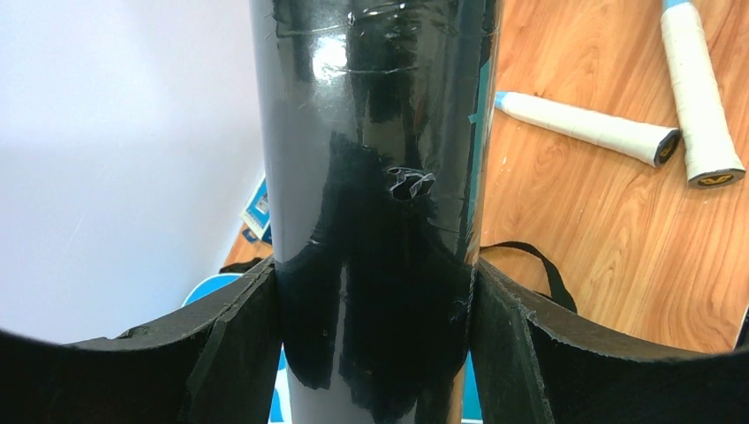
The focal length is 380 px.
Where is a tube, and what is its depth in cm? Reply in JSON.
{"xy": [375, 66], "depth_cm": 8.1}
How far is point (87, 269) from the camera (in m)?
0.623
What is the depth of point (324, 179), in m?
0.092
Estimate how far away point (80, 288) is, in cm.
62.3
